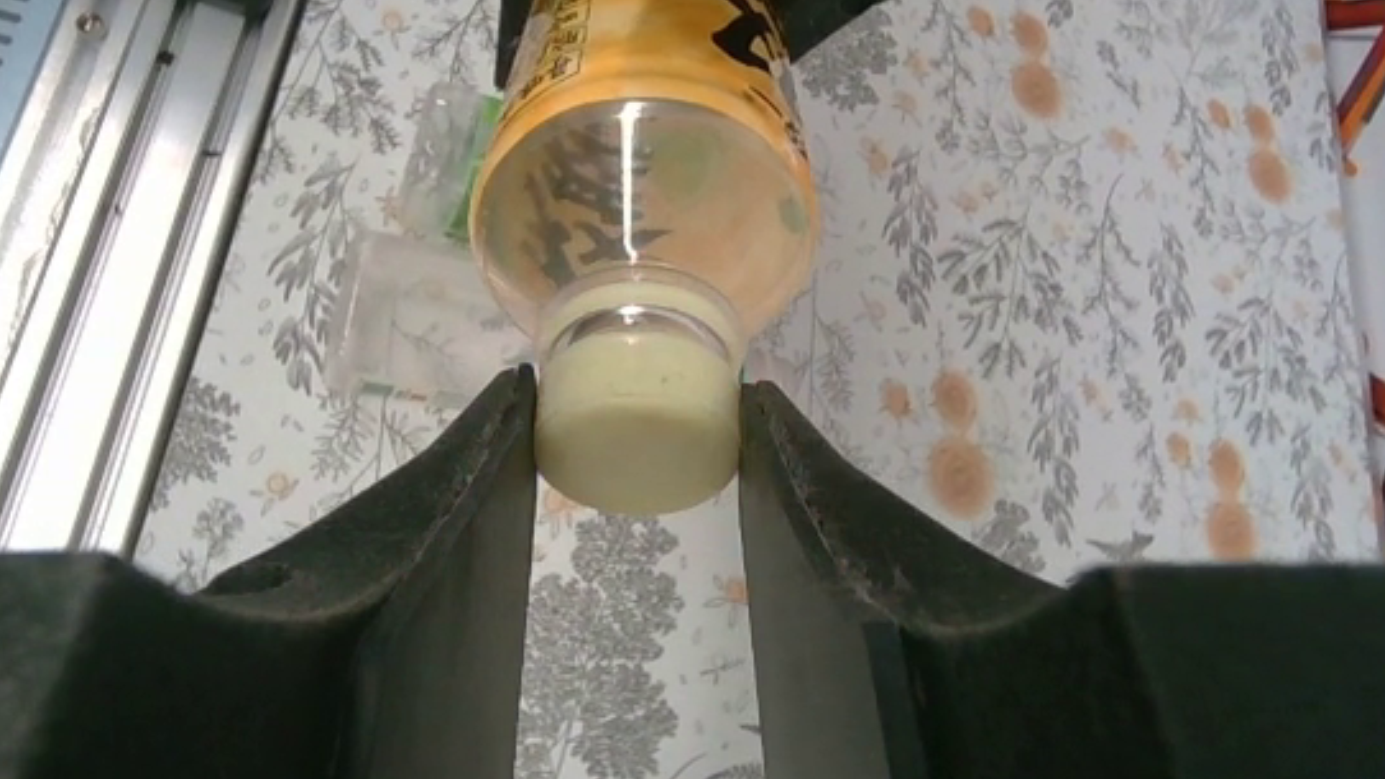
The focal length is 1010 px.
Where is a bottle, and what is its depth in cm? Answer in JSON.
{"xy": [642, 200], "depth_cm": 16.0}
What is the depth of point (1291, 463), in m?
0.629
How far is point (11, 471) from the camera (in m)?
0.382
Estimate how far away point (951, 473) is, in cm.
53.3
